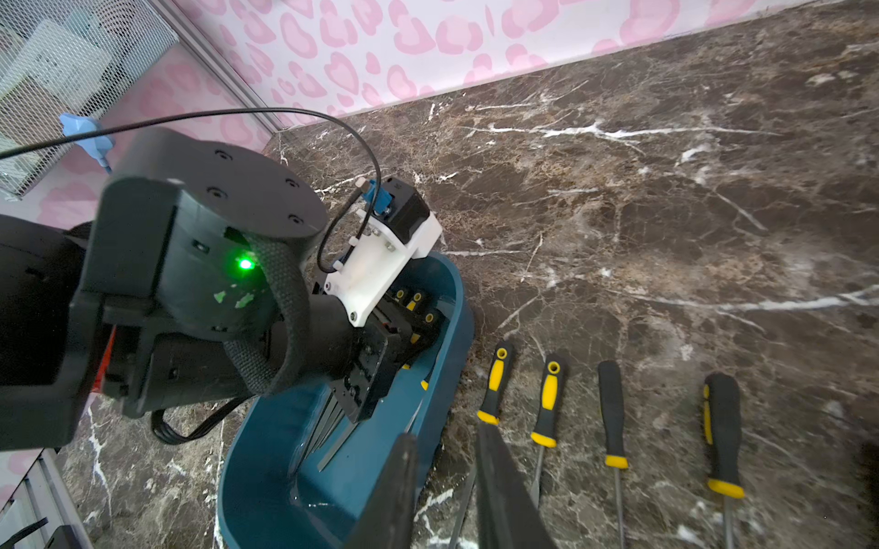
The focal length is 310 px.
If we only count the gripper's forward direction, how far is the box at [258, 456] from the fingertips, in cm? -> Roughly 11.5cm.
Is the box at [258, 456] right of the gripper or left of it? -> The box at [258, 456]? left.
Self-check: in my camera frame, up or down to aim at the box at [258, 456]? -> Nudge it down.
